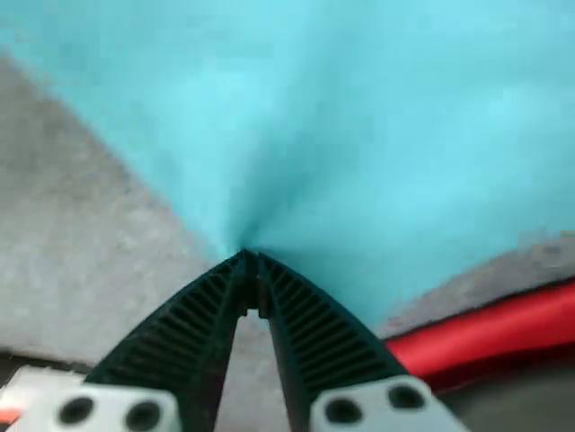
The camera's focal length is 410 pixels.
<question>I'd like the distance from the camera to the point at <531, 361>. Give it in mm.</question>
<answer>Roughly 165 millimetres</answer>
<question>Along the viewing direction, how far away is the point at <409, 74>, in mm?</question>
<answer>Roughly 126 millimetres</answer>
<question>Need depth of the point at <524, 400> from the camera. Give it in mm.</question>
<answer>Roughly 153 millimetres</answer>
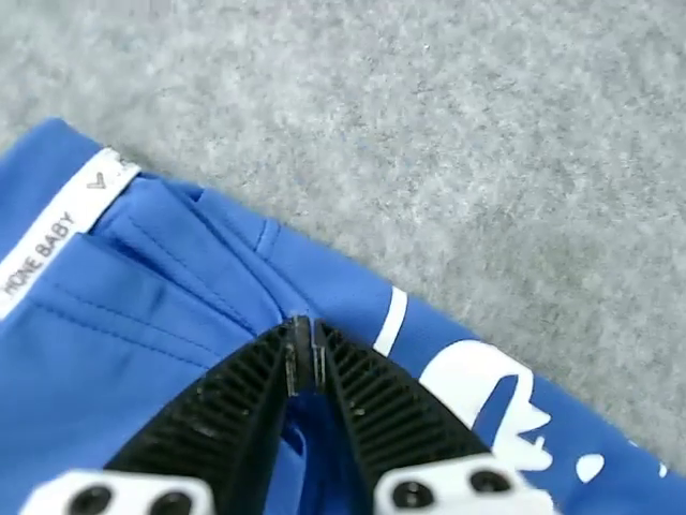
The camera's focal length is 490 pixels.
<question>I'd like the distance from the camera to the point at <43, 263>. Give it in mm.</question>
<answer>Roughly 140 millimetres</answer>
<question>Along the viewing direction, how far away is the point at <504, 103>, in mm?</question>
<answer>Roughly 179 millimetres</answer>
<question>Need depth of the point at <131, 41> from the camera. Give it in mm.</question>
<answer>Roughly 173 millimetres</answer>
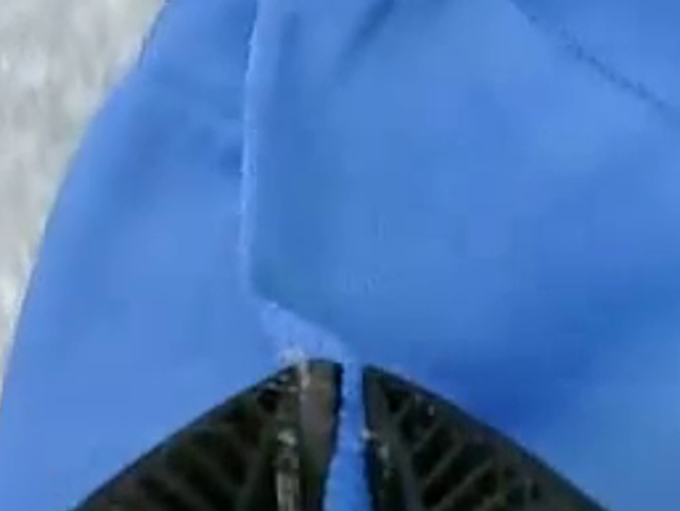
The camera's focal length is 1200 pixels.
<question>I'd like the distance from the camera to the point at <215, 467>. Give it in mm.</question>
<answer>Roughly 115 millimetres</answer>
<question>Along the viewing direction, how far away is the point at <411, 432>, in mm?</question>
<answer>Roughly 124 millimetres</answer>
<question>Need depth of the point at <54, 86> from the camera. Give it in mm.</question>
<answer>Roughly 210 millimetres</answer>
